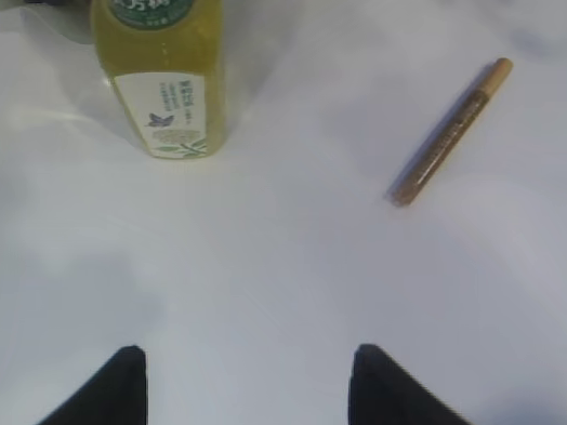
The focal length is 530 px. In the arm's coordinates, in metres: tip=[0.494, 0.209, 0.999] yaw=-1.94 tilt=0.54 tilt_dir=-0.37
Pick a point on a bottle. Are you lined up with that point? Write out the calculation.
Bottle: at (158, 45)
Spot straight below the gripper: (240, 350)
Gap right in the image ≈ -0.039 m
Gap up in the image ≈ 0.136 m
Image right, in the arm's axes = (cos(yaw), sin(yaw)) = (cos(-1.94), sin(-1.94)) = (-0.361, -0.933)
Image up, in the arm's axes = (-sin(yaw), cos(yaw)) = (0.933, -0.361)
Move = gap right × image right + gap up × image up = -0.039 × (-0.361, -0.933) + 0.136 × (0.933, -0.361) = (0.141, -0.013) m
Target = tip + move = (0.494, 0.209) + (0.141, -0.013) = (0.635, 0.196) m
Length of the move = √(0.141² + (-0.013)²) = 0.142 m
Lined up (within 0.02 m)? 0.142 ≥ 0.02, so no
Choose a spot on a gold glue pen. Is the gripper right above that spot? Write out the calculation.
Gold glue pen: at (451, 132)
Spot straight below the gripper: (240, 350)
Gap right in the image ≈ 0.143 m
Gap up in the image ≈ 0.149 m
Image right, in the arm's axes = (cos(yaw), sin(yaw)) = (cos(-1.94), sin(-1.94)) = (-0.361, -0.933)
Image up, in the arm's axes = (-sin(yaw), cos(yaw)) = (0.933, -0.361)
Move = gap right × image right + gap up × image up = 0.143 × (-0.361, -0.933) + 0.149 × (0.933, -0.361) = (0.087, -0.187) m
Target = tip + move = (0.494, 0.209) + (0.087, -0.187) = (0.581, 0.022) m
Length of the move = √(0.087² + (-0.187)²) = 0.206 m
Lined up (within 0.02 m)? 0.206 ≥ 0.02, so no
